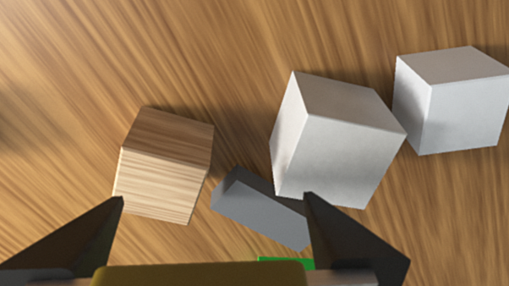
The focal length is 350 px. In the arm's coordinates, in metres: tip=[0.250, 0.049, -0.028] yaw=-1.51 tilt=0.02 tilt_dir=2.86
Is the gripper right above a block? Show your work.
Block: at (332, 140)
Going straight down, the gripper lands at: (221, 120)
Offset right in the image ≈ 0.050 m
Offset up in the image ≈ 0.016 m, after correcting for the viewing angle (in raw pixels, the point is below the landing spot)
Image right, in the arm's axes = (cos(yaw), sin(yaw)) = (cos(-1.51), sin(-1.51)) = (0.061, -0.998)
Image up, in the arm's axes = (-sin(yaw), cos(yaw)) = (0.998, 0.061)
Move = offset right · image right + offset up · image up = 0.050 · (0.061, -0.998) + 0.016 · (0.998, 0.061) = (0.019, -0.049) m
New position = tip + move = (0.250, 0.049) + (0.019, -0.049) = (0.269, 0.000) m
Length of the move = √(0.019² + (-0.049)²) = 0.053 m
Lined up (within 0.02 m)? 0.053 ≥ 0.02, so no
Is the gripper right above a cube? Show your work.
Cube: at (163, 165)
Going straight down, the gripper lands at: (221, 120)
Offset right in the image ≈ -0.024 m
Offset up in the image ≈ -0.001 m
Image right, in the arm's axes = (cos(yaw), sin(yaw)) = (cos(-1.51), sin(-1.51)) = (0.061, -0.998)
Image up, in the arm's axes = (-sin(yaw), cos(yaw)) = (0.998, 0.061)
Move = offset right · image right + offset up · image up = -0.024 · (0.061, -0.998) + (-0.001) · (0.998, 0.061) = (-0.002, 0.024) m
New position = tip + move = (0.250, 0.049) + (-0.002, 0.024) = (0.248, 0.073) m
Length of the move = √((-0.002)² + 0.024²) = 0.024 m
Lined up (within 0.02 m)? 0.024 ≥ 0.02, so no
